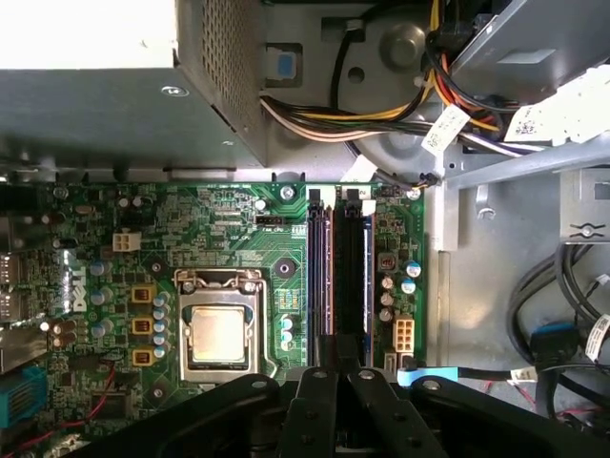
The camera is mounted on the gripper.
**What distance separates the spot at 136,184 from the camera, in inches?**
8.6in

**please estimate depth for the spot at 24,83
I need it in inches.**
3.3in

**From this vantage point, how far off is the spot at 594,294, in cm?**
23.4cm

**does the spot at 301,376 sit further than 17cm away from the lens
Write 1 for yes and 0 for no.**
0

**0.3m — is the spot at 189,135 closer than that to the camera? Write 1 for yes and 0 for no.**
1

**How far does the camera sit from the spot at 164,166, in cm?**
21.9cm

